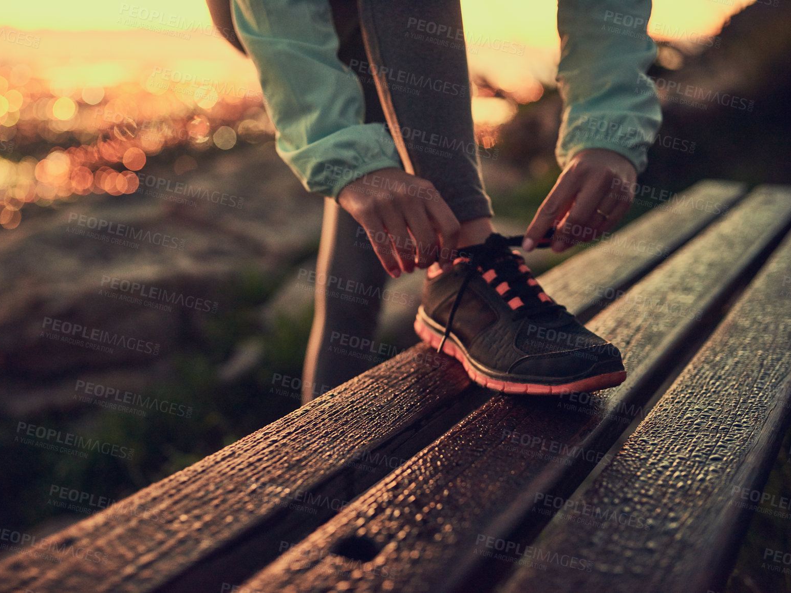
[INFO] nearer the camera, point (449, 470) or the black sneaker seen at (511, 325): point (449, 470)
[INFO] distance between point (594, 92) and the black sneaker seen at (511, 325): 32.2 centimeters
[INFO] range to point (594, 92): 86.2 centimeters
